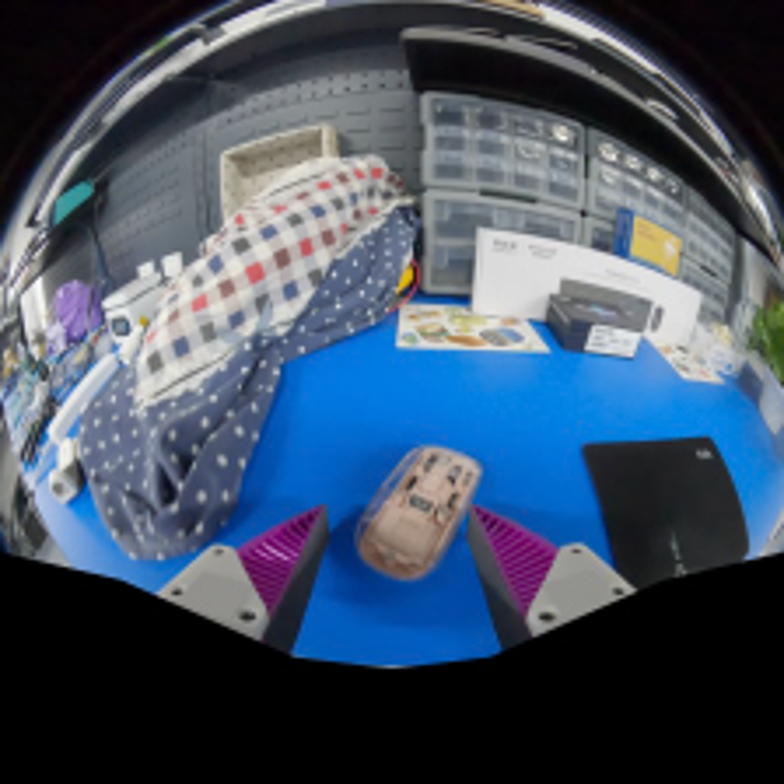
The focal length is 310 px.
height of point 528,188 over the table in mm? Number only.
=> 227
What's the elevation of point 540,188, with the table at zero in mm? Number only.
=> 232
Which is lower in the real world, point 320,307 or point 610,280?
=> point 320,307
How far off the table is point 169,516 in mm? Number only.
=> 38
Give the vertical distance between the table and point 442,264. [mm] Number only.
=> 70
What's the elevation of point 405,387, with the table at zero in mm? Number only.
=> 0
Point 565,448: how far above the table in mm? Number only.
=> 0
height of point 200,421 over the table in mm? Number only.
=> 38
